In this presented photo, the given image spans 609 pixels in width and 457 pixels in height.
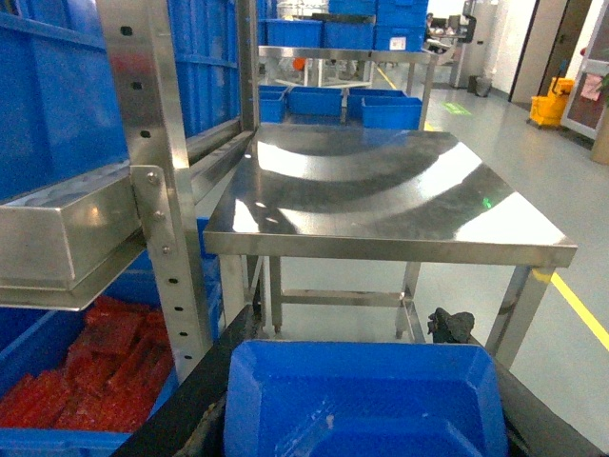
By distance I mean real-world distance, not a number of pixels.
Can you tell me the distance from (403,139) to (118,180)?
809mm

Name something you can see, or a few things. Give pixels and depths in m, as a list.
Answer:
- steel table (382, 206): 0.664 m
- blue tray (357, 400): 0.060 m

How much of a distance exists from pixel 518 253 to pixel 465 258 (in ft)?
0.254

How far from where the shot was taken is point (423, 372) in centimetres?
6.2

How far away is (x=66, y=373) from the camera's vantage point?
2.536 feet

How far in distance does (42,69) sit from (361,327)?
1.337m

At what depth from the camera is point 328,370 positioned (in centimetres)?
6.1

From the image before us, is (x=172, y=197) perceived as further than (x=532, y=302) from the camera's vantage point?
No

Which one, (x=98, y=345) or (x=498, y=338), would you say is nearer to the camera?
(x=498, y=338)

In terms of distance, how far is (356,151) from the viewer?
36.41 inches

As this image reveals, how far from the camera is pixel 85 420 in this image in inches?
27.20

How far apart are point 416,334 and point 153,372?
2.619 ft

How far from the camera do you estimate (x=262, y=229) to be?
568mm

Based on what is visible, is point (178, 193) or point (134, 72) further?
point (178, 193)

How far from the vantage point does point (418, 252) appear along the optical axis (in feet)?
1.872

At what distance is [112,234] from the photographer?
1.313ft

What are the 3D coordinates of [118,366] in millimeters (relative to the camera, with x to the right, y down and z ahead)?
(-418, 274, 820)

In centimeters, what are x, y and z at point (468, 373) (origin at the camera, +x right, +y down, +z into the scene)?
(2.5, 2.2, 6.2)
